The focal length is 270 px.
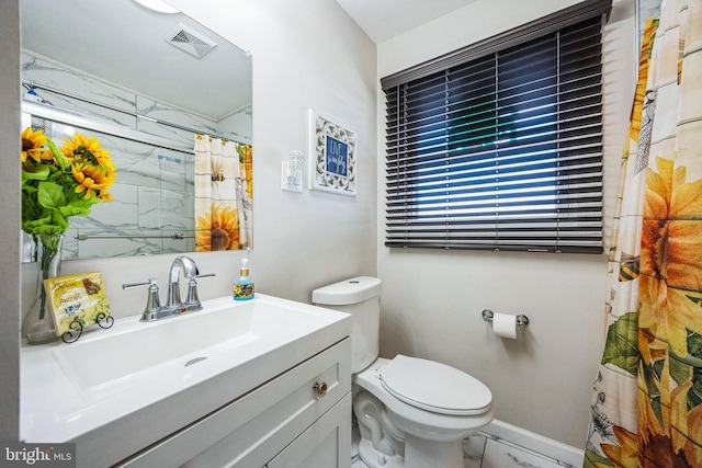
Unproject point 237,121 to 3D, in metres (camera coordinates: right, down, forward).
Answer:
(-0.44, -0.44, 1.07)

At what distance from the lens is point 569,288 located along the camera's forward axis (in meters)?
1.29

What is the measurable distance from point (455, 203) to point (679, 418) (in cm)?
111

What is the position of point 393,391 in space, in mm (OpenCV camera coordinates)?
(172, 643, 1109)

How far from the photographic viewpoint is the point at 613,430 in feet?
3.16

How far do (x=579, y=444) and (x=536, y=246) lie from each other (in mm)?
944

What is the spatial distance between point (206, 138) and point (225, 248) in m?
0.41

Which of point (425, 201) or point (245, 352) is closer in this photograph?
point (245, 352)

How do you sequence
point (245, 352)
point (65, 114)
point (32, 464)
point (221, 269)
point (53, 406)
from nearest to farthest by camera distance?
point (32, 464) → point (53, 406) → point (245, 352) → point (65, 114) → point (221, 269)

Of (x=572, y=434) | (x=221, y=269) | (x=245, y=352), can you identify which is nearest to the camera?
(x=245, y=352)

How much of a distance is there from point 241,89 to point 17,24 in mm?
850

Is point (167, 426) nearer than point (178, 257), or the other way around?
point (167, 426)

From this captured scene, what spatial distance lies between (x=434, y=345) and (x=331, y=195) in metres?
1.09

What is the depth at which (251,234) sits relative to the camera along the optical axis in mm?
1108

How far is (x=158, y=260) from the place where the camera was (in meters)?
0.86

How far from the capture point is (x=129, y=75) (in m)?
0.82

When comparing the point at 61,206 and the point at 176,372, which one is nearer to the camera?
the point at 176,372

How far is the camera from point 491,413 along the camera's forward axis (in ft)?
3.38

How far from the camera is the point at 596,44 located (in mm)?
1214

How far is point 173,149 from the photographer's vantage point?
906mm

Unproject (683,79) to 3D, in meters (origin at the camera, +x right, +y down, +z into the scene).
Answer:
(0.93, -0.43, 0.76)

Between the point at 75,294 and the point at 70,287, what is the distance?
0.02 metres

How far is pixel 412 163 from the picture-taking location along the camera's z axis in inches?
67.6
